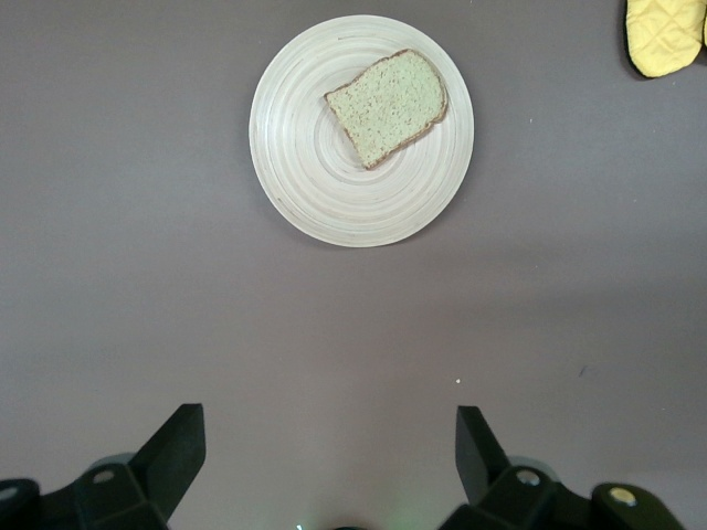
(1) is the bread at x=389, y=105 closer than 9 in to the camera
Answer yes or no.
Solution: no
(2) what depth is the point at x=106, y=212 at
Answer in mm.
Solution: 641 mm
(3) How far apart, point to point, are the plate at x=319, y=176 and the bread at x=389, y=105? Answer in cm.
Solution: 13.5 cm
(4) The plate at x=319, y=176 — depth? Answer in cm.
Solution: 60.7 cm
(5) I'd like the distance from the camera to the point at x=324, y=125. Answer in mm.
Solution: 603 mm
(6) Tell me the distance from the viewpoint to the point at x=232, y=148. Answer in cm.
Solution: 62.3 cm
